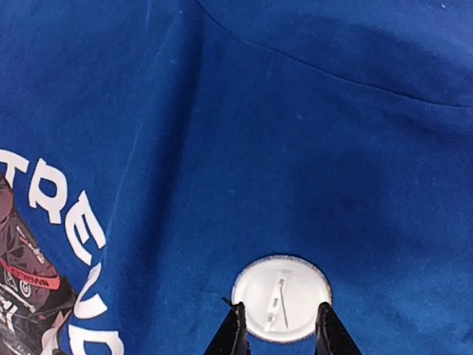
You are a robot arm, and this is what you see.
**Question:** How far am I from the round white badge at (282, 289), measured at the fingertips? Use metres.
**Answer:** Around 0.037 metres, I'd say.

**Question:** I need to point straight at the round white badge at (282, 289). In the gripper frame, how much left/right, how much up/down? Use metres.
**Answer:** The alignment correction needed for the round white badge at (282, 289) in the end effector's frame is 0.001 metres to the right and 0.021 metres down.

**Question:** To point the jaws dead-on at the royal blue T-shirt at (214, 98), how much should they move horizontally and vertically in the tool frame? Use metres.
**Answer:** Move 0.027 metres to the left and 0.051 metres up.

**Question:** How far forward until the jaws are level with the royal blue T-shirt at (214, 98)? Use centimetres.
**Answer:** Roughly 6.8 centimetres.

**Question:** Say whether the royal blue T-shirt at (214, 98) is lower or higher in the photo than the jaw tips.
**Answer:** In the photo, the royal blue T-shirt at (214, 98) appears higher than the jaw tips.

